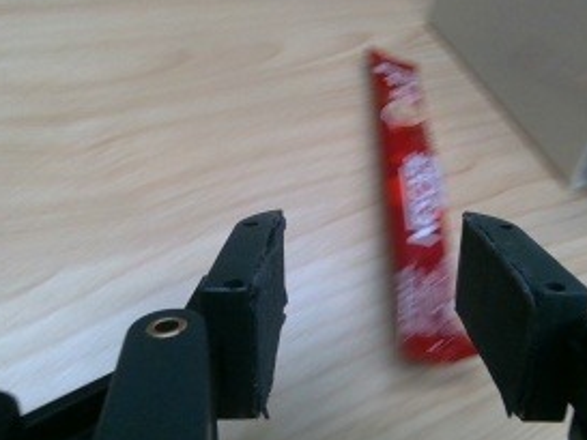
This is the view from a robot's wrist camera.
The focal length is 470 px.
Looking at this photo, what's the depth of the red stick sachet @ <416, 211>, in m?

0.152 meters

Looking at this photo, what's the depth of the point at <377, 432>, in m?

0.123 meters

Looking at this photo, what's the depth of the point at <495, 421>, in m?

0.128 meters

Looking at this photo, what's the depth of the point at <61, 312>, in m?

0.132 meters

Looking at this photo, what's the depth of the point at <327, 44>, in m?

0.227 meters

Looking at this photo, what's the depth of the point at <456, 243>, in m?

0.163 meters

